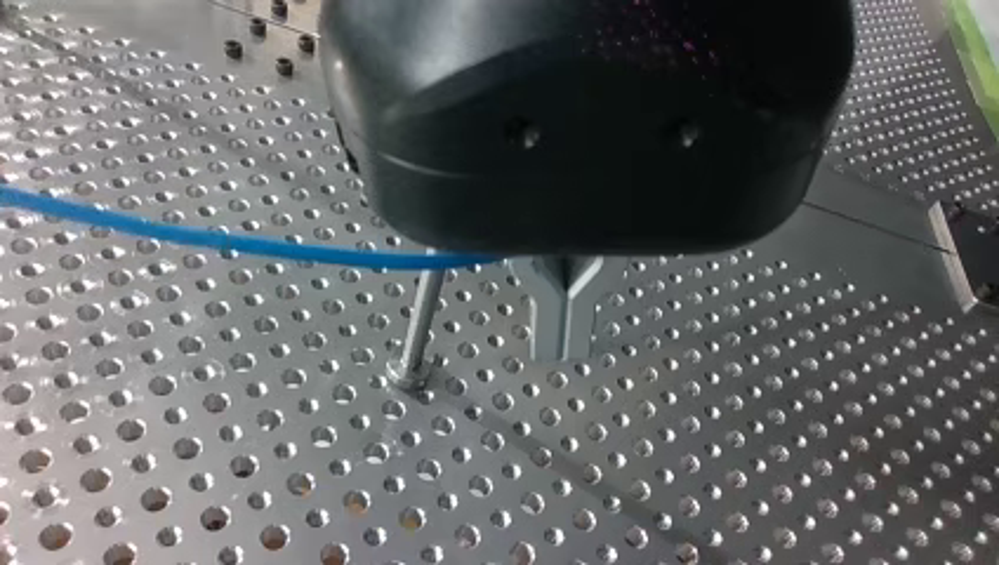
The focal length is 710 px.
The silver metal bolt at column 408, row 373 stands 5.9cm high.
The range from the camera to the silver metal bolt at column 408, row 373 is 28.1cm.
